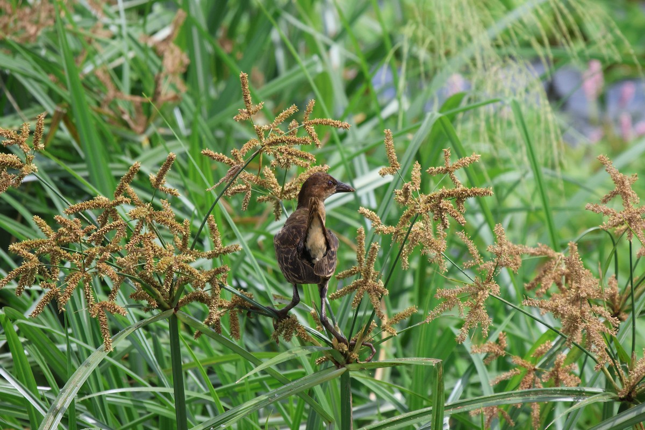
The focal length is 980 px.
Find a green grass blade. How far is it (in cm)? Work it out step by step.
Position in the image: (536, 174)
Edges: (513, 99), (558, 249)
Apparent size = √((558 − 513)² + (249 − 99)²) = 157 px
True size ≈ 20.3 cm
Distance from the camera = focal length × true size / apparent size = 980 × 20.3 / 157 = 126.7 cm
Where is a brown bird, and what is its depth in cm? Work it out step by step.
Position in the image: (309, 242)
Edges: (316, 173), (325, 327)
Apparent size = √((325 − 316)² + (327 − 173)²) = 154 px
True size ≈ 15.4 cm
Distance from the camera = focal length × true size / apparent size = 980 × 15.4 / 154 = 98.0 cm
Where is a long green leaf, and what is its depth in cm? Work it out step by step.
Position in the image: (248, 357)
Edges: (179, 310), (332, 417)
Apparent size = √((332 − 179)² + (417 − 310)²) = 187 px
True size ≈ 17.5 cm
Distance from the camera = focal length × true size / apparent size = 980 × 17.5 / 187 = 91.7 cm
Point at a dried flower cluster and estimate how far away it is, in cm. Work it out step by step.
Position in the image: (273, 149)
Edges: (230, 195), (314, 102)
Apparent size = √((314 − 230)² + (195 − 102)²) = 125 px
True size ≈ 11.8 cm
Distance from the camera = focal length × true size / apparent size = 980 × 11.8 / 125 = 92.5 cm
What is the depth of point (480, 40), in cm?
158.1
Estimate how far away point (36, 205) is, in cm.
144.4
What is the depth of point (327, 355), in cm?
93.0
